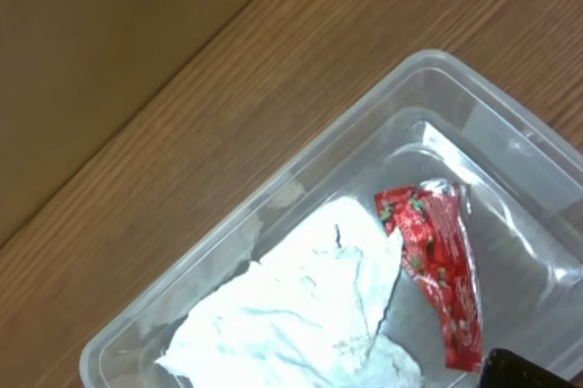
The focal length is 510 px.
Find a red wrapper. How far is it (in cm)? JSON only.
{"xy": [421, 208], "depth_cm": 37.0}
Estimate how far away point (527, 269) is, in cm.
36.0
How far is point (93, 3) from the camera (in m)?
0.368
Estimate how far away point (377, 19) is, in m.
0.439
